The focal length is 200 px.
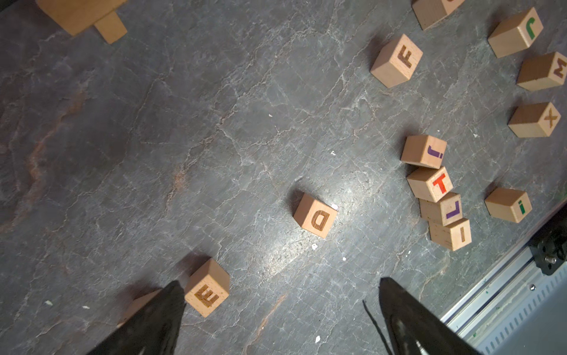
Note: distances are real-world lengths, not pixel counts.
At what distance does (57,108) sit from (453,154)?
42.5 centimetres

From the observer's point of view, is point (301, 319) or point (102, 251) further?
point (301, 319)

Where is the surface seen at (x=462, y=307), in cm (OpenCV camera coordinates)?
(27.3, 18.5, 29.9)

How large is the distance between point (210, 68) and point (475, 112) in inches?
13.01

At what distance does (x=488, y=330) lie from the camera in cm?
31.3

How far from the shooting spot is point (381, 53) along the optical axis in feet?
0.702

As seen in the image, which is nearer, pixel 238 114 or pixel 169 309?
pixel 169 309

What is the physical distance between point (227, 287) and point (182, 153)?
5.09 inches

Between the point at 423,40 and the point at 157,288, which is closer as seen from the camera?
the point at 157,288

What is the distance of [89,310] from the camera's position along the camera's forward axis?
189 mm

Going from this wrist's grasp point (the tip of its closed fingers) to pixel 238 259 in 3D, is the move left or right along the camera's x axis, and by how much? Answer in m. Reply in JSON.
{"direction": "left", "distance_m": 0.047}

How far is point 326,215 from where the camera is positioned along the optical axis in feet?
0.653

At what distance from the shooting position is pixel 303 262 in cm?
23.3

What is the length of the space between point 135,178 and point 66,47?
0.363ft

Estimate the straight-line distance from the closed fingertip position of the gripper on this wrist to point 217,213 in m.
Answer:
0.129

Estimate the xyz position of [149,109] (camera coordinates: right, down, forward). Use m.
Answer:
(-0.120, -0.057, 0.180)

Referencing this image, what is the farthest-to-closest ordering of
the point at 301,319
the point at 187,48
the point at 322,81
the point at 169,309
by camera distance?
the point at 301,319 > the point at 322,81 > the point at 187,48 > the point at 169,309

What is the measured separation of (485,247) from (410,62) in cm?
28.6

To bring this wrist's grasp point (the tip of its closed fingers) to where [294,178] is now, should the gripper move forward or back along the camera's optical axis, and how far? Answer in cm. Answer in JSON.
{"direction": "forward", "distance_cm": 12.3}

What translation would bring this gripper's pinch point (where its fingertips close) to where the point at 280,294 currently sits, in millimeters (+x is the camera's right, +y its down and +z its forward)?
(-1, 79, 136)

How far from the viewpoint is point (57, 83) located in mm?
164

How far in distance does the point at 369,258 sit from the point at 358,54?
225mm

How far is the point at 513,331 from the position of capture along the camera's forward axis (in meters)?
0.327

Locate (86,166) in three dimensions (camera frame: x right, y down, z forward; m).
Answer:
(-0.172, -0.008, 0.175)

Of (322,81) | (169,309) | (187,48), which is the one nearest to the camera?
(169,309)

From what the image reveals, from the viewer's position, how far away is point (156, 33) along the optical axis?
17.4 centimetres

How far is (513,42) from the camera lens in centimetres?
23.4
